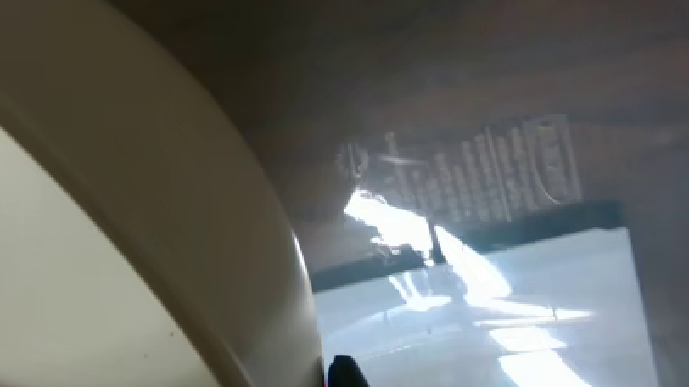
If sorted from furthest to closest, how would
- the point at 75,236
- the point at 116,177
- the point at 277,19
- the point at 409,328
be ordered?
the point at 409,328 > the point at 277,19 > the point at 75,236 > the point at 116,177

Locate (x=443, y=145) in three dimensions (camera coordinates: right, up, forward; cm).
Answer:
(2.7, 1.3, 15.1)

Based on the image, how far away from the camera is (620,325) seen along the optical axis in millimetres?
164

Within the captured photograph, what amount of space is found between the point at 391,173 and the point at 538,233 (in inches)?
1.75

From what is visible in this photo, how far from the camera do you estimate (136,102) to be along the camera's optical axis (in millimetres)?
71

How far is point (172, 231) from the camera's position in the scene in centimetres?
6.1

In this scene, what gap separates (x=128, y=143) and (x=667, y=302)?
0.155 meters

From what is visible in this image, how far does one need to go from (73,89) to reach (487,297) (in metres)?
0.134

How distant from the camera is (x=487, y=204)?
15.5 centimetres

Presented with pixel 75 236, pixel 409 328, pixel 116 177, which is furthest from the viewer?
pixel 409 328

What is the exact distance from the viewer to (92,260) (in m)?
0.125

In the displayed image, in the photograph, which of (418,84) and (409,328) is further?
(409,328)

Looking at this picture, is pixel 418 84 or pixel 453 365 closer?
pixel 418 84

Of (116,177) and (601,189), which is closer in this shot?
(116,177)

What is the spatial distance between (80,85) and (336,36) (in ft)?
0.300

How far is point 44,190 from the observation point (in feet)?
0.392

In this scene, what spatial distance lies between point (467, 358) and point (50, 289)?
0.401ft

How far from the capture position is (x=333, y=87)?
0.490 ft

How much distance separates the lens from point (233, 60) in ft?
0.492

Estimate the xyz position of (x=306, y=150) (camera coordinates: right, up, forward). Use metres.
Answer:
(-0.011, 0.012, 0.156)

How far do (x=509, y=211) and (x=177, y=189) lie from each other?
110 millimetres

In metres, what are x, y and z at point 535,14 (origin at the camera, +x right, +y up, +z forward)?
(0.046, 0.044, 0.137)

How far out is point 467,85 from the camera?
0.476 feet
